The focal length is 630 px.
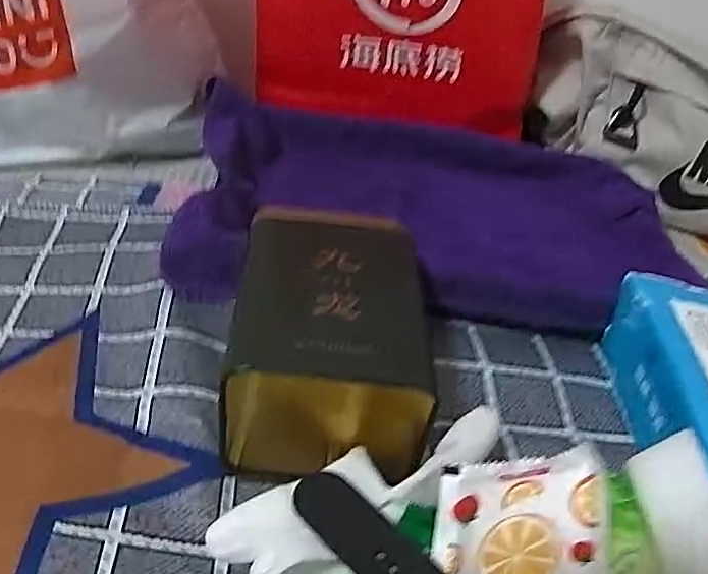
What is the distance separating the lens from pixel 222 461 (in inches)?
9.71

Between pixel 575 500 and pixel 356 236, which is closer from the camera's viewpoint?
pixel 575 500

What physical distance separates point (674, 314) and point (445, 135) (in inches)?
10.22

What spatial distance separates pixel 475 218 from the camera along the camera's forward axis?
46.1 cm

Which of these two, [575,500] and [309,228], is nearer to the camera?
[575,500]

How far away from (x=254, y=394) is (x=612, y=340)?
23.1 centimetres

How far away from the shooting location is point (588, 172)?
1.708 ft

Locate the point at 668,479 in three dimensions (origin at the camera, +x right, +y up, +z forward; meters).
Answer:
(0.114, -0.059, 0.193)

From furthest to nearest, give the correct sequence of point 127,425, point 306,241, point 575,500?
point 306,241 → point 127,425 → point 575,500

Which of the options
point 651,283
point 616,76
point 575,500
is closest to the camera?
point 575,500

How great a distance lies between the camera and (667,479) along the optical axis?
19.4cm

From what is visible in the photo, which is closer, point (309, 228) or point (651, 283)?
point (309, 228)

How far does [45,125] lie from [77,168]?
44 millimetres

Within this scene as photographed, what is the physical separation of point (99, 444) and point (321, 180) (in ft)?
0.919

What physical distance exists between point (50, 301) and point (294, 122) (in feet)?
0.836

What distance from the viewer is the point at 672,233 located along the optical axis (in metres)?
0.550

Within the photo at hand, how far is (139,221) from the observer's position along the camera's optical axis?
1.292ft

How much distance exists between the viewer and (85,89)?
39.8 centimetres

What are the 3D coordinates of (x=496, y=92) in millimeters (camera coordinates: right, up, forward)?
(125, 166, 505)

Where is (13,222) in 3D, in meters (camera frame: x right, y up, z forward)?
(-0.221, 0.052, 0.374)

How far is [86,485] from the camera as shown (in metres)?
0.227

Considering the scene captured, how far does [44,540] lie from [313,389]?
118mm

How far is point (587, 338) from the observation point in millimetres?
368
